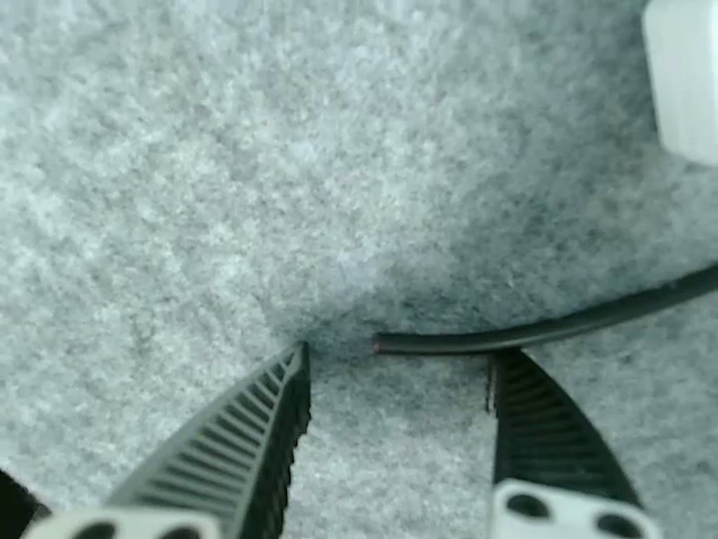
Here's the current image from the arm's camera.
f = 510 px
the white socket block seen at (684, 79) depth estimate: 0.102 metres
point (371, 381) depth estimate: 0.167 metres
point (82, 249) depth estimate: 0.146 metres
point (696, 463) depth estimate: 0.188 metres
point (447, 64) depth estimate: 0.124 metres
point (217, 199) depth estimate: 0.140 metres
